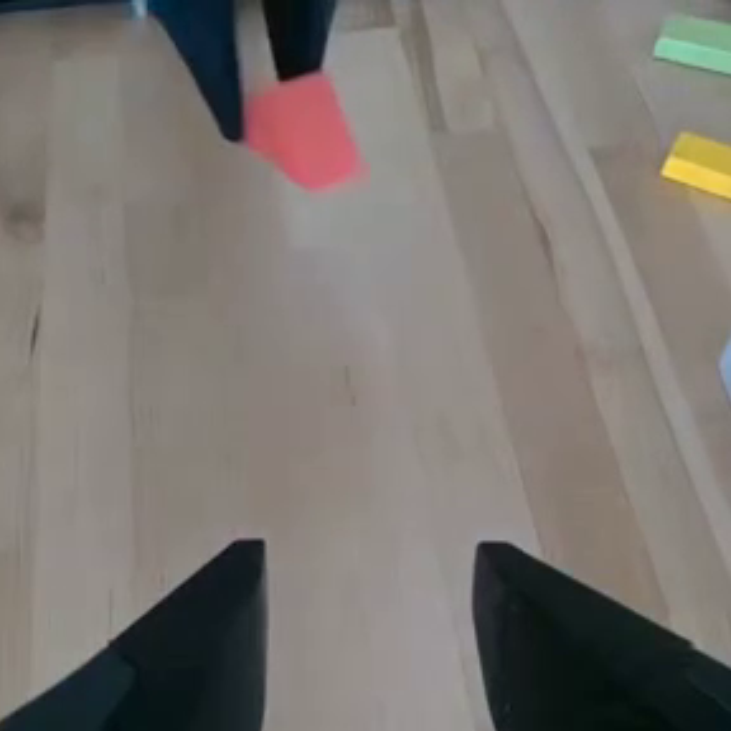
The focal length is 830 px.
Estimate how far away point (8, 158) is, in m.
0.508
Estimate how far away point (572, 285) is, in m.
0.452
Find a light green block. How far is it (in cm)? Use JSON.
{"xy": [714, 46], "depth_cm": 52.2}
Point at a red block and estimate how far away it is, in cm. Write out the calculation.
Position in the image: (298, 130)
Edge pixels: (278, 84), (319, 188)
Size in the image = sqrt((319 - 278)^2 + (188 - 84)^2) = 112 px
True size ≈ 4.2 cm
Distance = focal length * true size / size in the image = 830 * 4.2 / 112 = 31.1 cm
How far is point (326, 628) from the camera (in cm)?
36.7
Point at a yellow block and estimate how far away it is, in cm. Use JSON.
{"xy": [722, 168], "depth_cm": 47.1}
